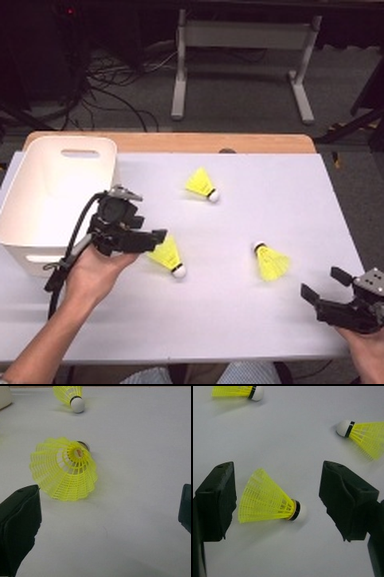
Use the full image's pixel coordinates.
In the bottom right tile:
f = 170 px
What's the depth to point (228, 405)?
27.1 centimetres from the camera.
which is deeper point (254, 408) or point (374, 509)
I'd go with point (254, 408).
Which is the far one, point (340, 498) or point (249, 451)?
Point (249, 451) is farther.
Give the depth of point (345, 407) relative to the camera.
The depth is 34.9 centimetres.
What distance is point (294, 531) from the camera at?
I'd estimate 22.5 centimetres.
